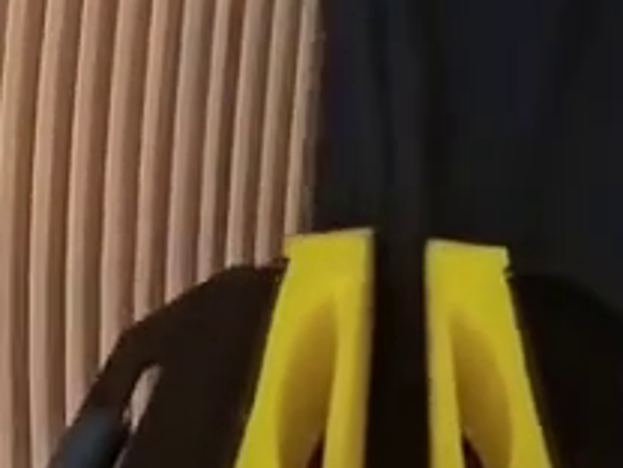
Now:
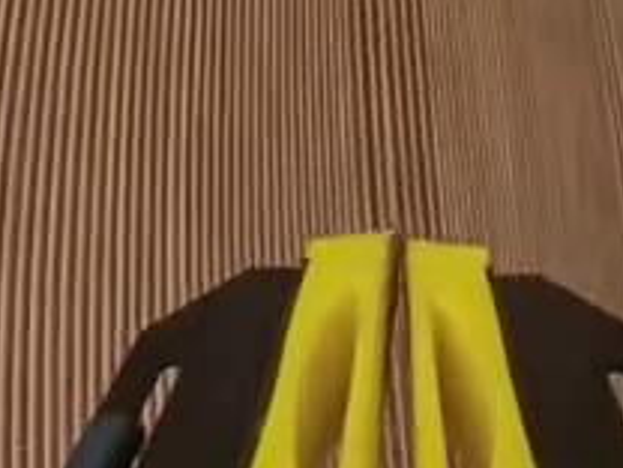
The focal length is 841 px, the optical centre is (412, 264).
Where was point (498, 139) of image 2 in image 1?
out of view
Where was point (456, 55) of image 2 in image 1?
out of view
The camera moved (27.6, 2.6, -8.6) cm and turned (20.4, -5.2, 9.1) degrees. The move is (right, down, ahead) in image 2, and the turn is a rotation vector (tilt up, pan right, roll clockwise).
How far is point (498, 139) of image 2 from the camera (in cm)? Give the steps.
Same point in image 1: out of view, so can't triangulate
Depth ~ 65.7 cm
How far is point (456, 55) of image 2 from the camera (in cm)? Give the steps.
Same point in image 1: out of view, so can't triangulate
Depth ~ 64.4 cm
